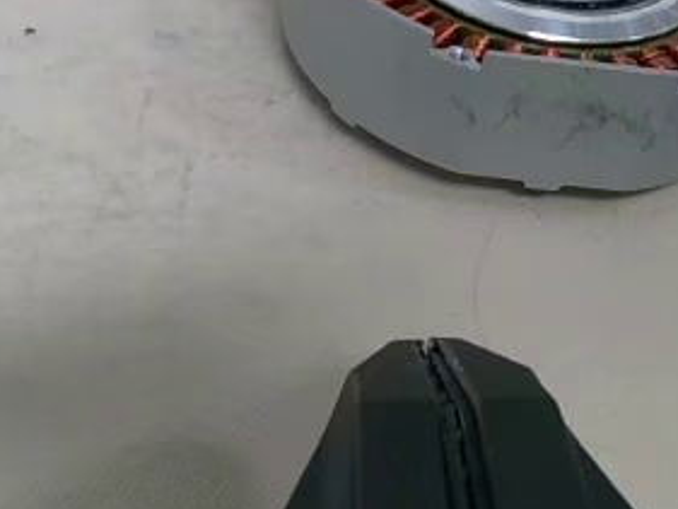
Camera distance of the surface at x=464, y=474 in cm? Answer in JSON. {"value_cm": 7.0}
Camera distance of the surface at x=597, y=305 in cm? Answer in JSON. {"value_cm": 14.2}
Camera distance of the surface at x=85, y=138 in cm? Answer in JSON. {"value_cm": 15.8}
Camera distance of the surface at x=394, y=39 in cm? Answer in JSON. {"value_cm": 14.3}
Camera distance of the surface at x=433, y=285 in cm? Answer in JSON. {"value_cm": 14.2}
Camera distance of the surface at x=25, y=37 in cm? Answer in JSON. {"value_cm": 17.4}
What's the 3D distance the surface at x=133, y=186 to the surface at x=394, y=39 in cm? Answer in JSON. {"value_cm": 4.7}
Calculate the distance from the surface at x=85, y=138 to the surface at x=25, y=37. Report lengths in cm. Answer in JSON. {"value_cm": 3.0}
